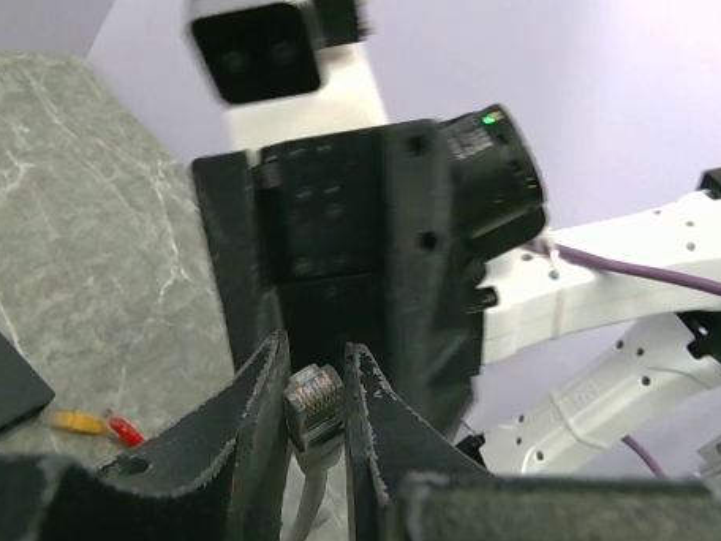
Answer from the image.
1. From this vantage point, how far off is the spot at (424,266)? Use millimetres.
191mm
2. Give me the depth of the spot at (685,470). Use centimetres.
80.2cm
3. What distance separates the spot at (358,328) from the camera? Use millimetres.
215mm
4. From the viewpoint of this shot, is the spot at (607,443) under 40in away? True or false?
true
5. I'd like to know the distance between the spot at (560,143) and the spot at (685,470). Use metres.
0.456m
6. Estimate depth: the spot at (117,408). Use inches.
19.6in
